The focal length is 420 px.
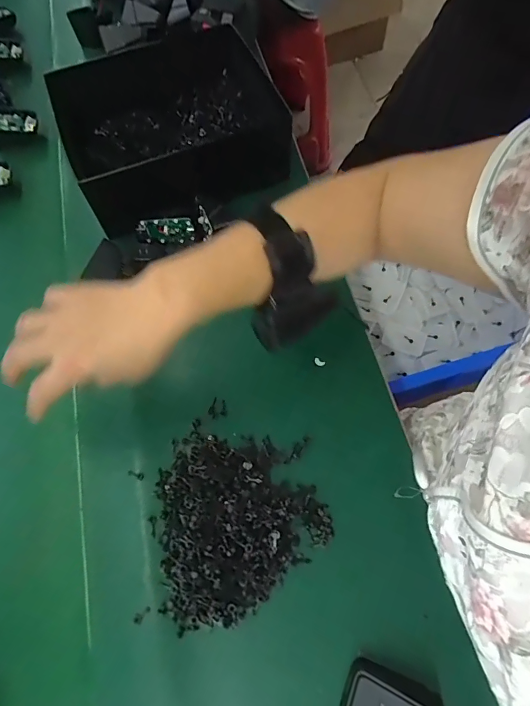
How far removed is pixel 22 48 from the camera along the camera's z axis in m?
0.60

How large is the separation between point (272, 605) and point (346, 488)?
13.2 cm

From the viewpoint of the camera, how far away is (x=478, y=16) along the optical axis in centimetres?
73.7

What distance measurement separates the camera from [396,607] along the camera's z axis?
377mm

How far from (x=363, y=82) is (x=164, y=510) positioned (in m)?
1.72

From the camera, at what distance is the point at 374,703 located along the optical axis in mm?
290

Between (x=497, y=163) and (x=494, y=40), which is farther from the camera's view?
(x=494, y=40)

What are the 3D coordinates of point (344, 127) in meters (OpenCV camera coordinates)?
(0.270, -0.772, 1.430)

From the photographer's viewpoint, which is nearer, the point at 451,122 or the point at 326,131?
the point at 451,122

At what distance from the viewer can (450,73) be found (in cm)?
79.8

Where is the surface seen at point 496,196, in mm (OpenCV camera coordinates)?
(117, -79, 212)

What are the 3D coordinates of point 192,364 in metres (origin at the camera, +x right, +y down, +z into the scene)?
(-0.081, 0.013, 0.468)

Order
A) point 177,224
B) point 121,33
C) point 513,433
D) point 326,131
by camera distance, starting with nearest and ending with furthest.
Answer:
1. point 513,433
2. point 177,224
3. point 121,33
4. point 326,131

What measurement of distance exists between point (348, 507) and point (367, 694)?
6.25 inches

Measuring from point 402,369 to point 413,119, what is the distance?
1.710 feet

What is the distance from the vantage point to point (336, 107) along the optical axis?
139.1cm

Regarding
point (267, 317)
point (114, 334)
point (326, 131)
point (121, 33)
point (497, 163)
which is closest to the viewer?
point (497, 163)

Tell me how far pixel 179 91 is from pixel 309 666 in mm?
643

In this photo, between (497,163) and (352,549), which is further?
(352,549)

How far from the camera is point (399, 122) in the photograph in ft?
2.78

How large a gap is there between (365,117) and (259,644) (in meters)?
1.65

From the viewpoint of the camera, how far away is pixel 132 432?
445 millimetres

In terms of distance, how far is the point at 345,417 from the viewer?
1.513 ft
